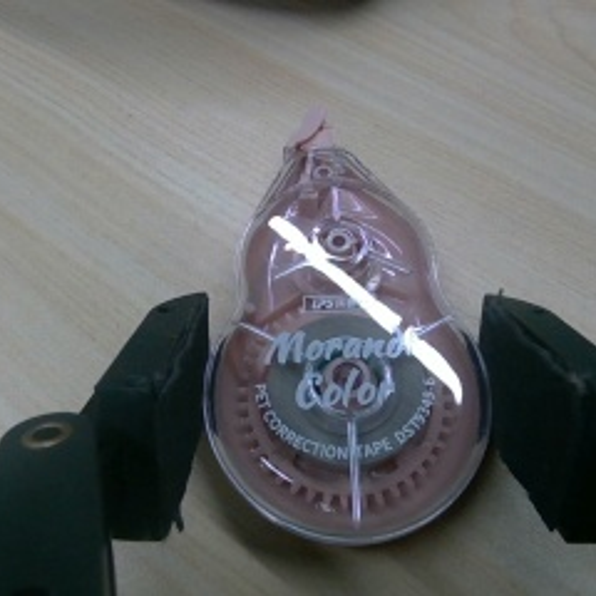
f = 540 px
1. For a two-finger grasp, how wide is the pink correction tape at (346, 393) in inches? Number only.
1.6
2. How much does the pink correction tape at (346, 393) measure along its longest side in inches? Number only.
2.4
